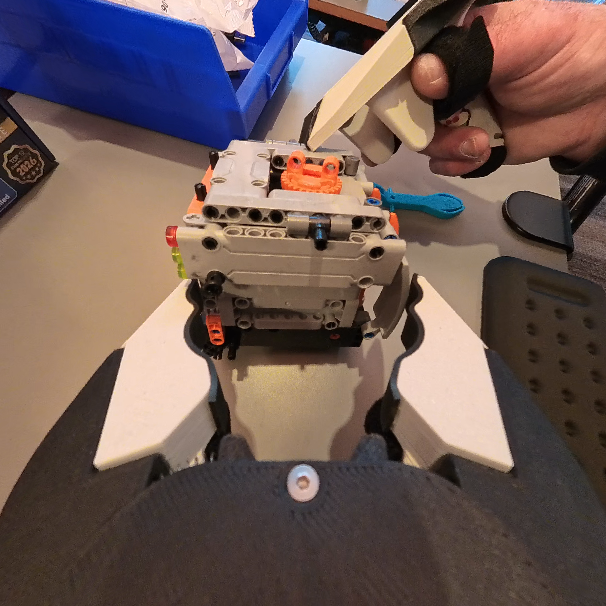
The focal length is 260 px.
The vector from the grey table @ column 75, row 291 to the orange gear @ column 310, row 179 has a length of 20.1 cm.
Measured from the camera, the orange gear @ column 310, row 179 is 12.8 cm away.
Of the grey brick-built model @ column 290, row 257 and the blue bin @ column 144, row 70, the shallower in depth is the grey brick-built model.
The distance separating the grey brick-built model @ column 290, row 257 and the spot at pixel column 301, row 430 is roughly 13.0 cm.
